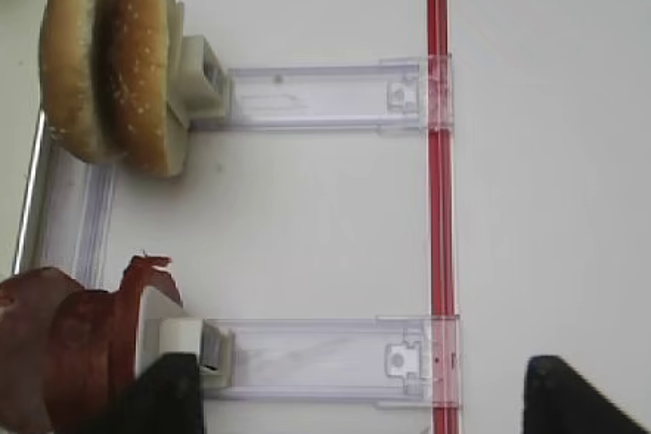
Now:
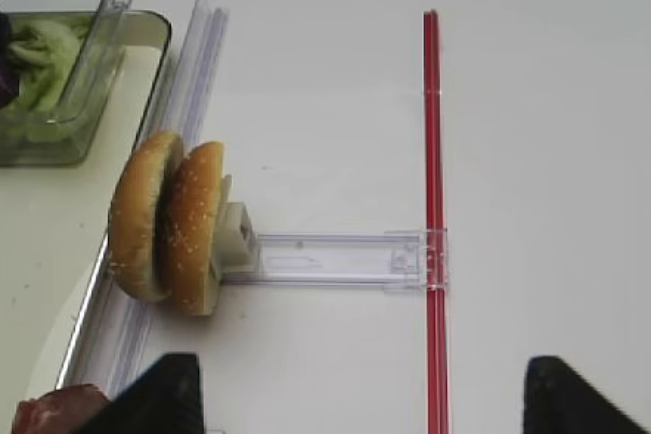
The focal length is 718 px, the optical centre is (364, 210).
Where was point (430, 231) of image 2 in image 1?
[432, 57]
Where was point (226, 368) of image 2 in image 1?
[203, 227]
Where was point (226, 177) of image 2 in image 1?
[177, 6]
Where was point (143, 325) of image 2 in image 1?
[107, 183]
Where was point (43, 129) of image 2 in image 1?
out of view
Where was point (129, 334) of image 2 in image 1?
[91, 194]
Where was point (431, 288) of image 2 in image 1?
[434, 129]
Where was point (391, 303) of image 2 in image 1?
[388, 147]
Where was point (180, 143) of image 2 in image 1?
out of view
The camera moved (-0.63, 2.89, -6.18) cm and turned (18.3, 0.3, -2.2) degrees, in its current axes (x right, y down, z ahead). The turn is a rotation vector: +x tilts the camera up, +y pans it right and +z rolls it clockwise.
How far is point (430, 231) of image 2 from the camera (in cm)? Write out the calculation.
Same point in image 1: (432, 57)
Lens distortion: small
Corrected for the turn = (432, 57) rotated by (-18.3, -0.3, 2.2) degrees = (428, 291)
Shift in y = 291 - 231 = 60 px
Pixels from centre = 291 - 210 = 81 px
Depth = (focal length · move down - pixels from centre · move ahead) / shift = (718 · 2.89 - 81 · (-6.18)) / 60 = (2075.02 - (-500.58)) / 60 = 2575.6 / 60 = 42.9 cm
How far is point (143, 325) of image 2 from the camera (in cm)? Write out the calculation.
Same point in image 1: (107, 183)
Lens distortion: small
Corrected for the turn = (107, 183) rotated by (-18.3, -0.3, 2.2) degrees = (90, 407)
Shift in y = 407 - 325 = 82 px
Pixels from centre = 407 - 210 = 197 px
Depth = (focal length · move down - pixels from centre · move ahead) / shift = (718 · 2.89 - 197 · (-6.18)) / 82 = (2075.02 - (-1217.46)) / 82 = 3292.48 / 82 = 40.2 cm
